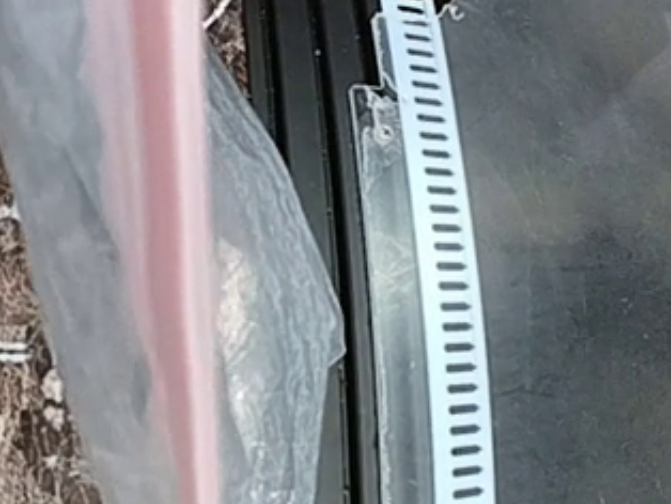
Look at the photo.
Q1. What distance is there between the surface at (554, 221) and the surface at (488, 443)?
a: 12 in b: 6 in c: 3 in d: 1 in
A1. b

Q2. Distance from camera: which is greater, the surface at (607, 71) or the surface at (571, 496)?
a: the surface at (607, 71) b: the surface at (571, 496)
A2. a

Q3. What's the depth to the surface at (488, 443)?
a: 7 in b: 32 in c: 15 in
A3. c

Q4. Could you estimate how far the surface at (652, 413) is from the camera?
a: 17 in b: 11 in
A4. a

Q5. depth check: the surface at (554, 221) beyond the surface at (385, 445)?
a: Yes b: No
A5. a

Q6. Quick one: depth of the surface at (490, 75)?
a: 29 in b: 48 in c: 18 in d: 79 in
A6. c

